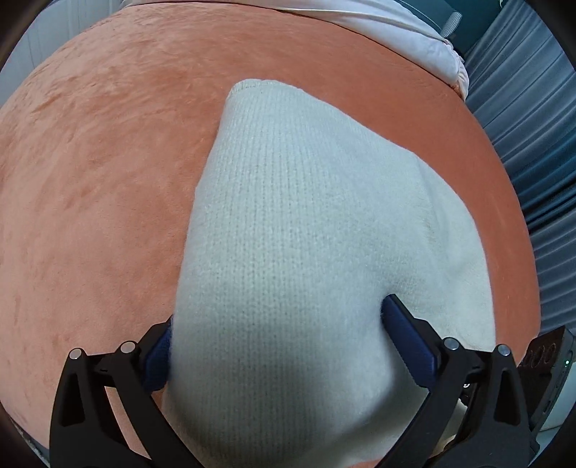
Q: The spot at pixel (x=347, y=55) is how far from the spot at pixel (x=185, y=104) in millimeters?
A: 402 millimetres
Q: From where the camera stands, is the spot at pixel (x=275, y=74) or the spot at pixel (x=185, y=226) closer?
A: the spot at pixel (x=185, y=226)
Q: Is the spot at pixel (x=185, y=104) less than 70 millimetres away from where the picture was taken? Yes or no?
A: no
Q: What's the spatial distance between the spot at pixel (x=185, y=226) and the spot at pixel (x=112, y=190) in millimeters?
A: 71 millimetres
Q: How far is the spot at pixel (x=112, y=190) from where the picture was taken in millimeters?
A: 129 millimetres
